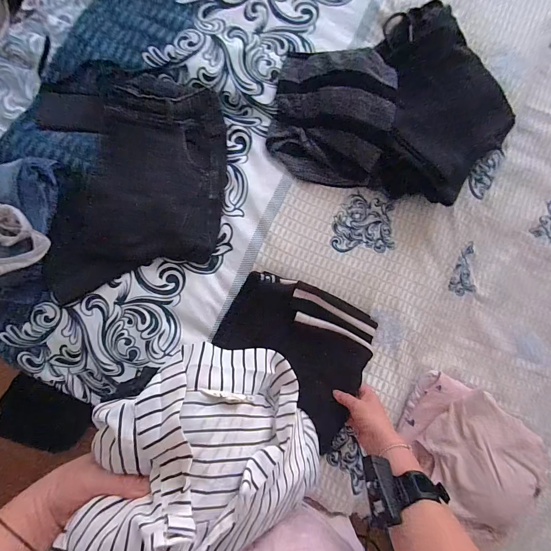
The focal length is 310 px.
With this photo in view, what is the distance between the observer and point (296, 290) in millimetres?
559

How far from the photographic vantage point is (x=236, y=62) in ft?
1.969

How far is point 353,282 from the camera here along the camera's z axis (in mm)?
612

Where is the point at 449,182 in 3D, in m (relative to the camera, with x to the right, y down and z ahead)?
(0.306, -0.164, 0.546)

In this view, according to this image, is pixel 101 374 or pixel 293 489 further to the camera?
pixel 101 374

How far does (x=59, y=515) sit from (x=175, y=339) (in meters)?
0.297

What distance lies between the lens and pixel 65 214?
55.9 cm

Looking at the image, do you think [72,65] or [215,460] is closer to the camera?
[215,460]

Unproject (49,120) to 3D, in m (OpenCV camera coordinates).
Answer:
(-0.432, -0.297, 0.594)

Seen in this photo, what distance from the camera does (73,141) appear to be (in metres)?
0.583

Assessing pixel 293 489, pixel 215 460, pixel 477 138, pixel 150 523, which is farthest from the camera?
pixel 477 138

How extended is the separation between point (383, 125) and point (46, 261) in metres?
0.641

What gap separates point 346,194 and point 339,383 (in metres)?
0.369

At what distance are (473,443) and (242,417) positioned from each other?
48.7 cm

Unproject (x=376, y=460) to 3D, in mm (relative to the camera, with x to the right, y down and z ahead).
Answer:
(129, 237, 399)

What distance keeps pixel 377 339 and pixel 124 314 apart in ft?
1.563

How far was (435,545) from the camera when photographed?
13.25 inches

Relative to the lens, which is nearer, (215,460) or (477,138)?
(215,460)

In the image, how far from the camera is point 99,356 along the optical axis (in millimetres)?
563

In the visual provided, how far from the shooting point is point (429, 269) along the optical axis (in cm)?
61.2

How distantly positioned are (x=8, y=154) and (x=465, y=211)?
89.1 centimetres

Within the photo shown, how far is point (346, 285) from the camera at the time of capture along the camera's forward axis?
2.005 feet

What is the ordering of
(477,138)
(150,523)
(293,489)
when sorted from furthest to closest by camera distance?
(477,138) > (293,489) > (150,523)
